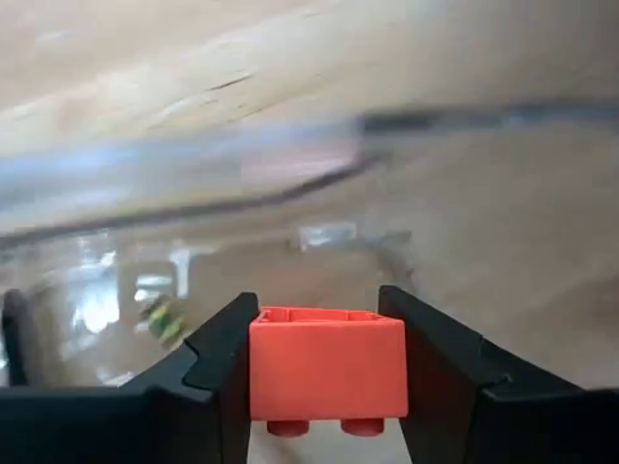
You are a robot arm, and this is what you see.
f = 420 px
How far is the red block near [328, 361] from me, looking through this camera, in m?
About 0.079 metres from the camera.

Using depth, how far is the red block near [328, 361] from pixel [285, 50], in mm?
112 millimetres

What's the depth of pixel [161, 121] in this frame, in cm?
About 14.2 centimetres from the camera.

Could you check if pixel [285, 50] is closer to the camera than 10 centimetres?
Nope

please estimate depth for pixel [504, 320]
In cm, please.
Estimated at 15.9 centimetres.

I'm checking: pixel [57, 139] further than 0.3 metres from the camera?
Nope

